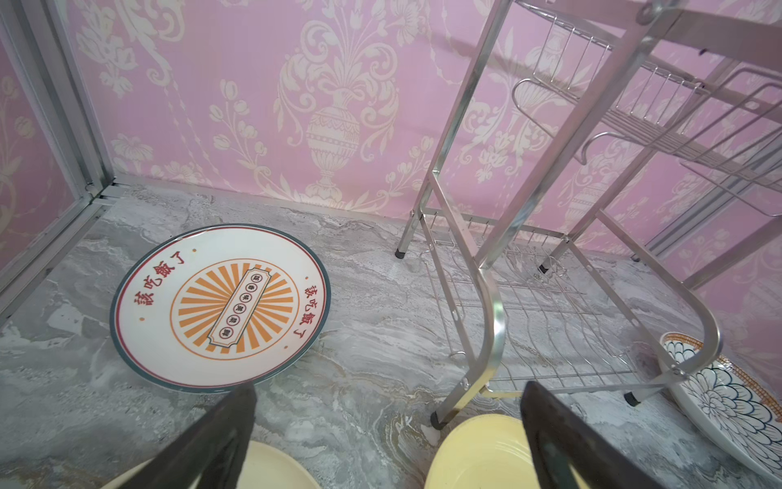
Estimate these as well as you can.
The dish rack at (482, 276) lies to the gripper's right.
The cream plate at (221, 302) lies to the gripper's left.
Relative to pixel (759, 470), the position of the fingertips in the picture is higher.
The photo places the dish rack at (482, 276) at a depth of 0.239 m.
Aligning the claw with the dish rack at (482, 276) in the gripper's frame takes 0.082 m to the right and 0.046 m down.
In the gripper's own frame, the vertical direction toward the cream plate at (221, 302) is down.
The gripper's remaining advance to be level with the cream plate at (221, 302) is 0.176 m.
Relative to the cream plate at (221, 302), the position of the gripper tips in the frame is lower.
